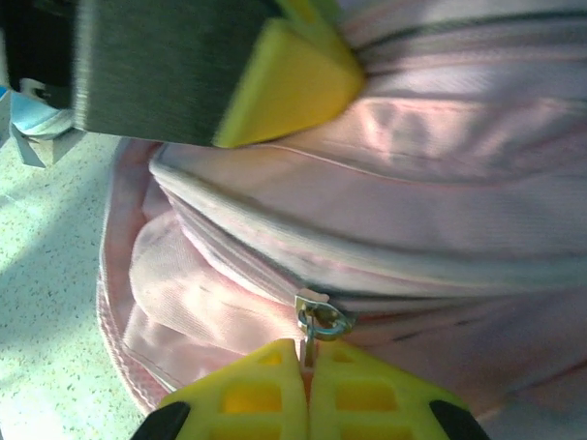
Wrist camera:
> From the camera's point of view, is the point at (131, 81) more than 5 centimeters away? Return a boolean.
true
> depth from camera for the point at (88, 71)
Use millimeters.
78 millimeters
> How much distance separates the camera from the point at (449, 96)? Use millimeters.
83 millimeters
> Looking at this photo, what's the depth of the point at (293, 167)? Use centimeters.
10.1 centimeters
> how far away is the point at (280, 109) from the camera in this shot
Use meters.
0.086 meters
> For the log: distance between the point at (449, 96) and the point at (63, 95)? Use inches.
3.5 inches
